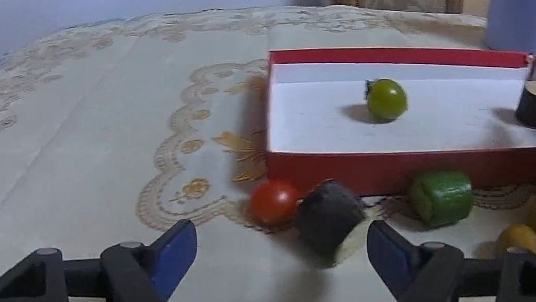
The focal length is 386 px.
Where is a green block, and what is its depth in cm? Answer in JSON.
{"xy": [441, 197], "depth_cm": 19.8}
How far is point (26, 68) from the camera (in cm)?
49.6
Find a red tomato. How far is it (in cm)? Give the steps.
Location: (274, 201)
Opposite edges: (265, 227), (281, 180)
Span in pixels = √((281 - 265)² + (227 - 180)²) = 50 px
True span ≈ 2.8 cm
Depth = focal length · true span / span in pixels = 386 · 2.8 / 50 = 21.6 cm
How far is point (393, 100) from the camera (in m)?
0.300
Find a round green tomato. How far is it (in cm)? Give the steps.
Location: (388, 99)
Opposite edges: (382, 78), (390, 121)
Span in pixels = √((390 - 382)² + (121 - 78)²) = 44 px
True span ≈ 3.6 cm
Depth = focal length · true span / span in pixels = 386 · 3.6 / 44 = 31.6 cm
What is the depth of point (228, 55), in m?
0.480
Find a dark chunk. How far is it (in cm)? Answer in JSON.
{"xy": [330, 222], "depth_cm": 18.2}
